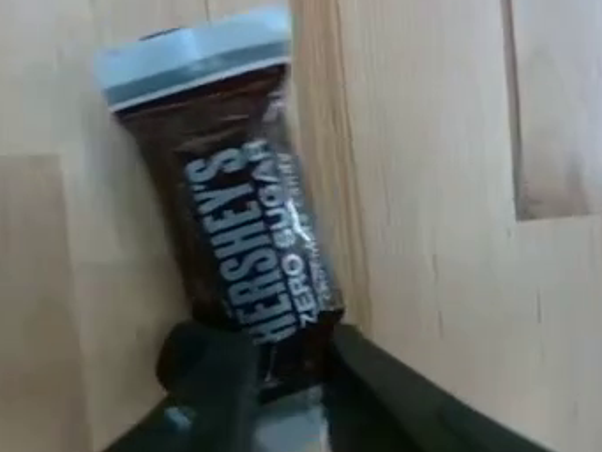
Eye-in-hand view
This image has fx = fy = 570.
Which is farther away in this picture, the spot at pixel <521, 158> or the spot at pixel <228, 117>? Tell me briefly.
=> That's the spot at pixel <521, 158>.
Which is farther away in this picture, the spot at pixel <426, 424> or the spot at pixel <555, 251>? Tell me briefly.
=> That's the spot at pixel <555, 251>.
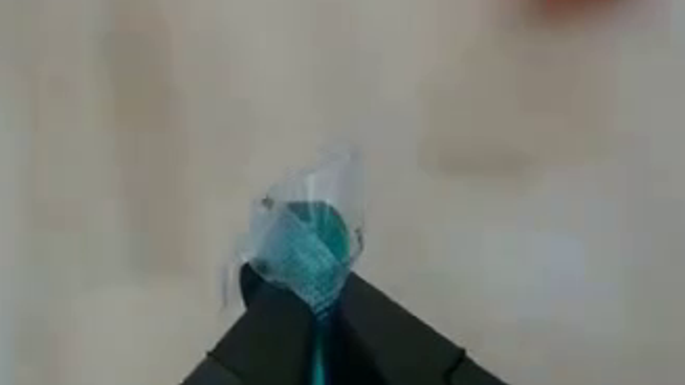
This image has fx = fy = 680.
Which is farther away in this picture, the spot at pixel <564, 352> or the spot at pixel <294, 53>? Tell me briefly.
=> That's the spot at pixel <294, 53>.
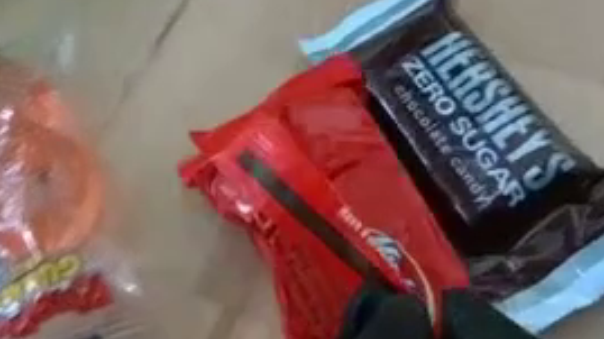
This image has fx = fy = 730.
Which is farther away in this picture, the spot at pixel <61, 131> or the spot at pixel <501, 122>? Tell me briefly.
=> That's the spot at pixel <61, 131>.
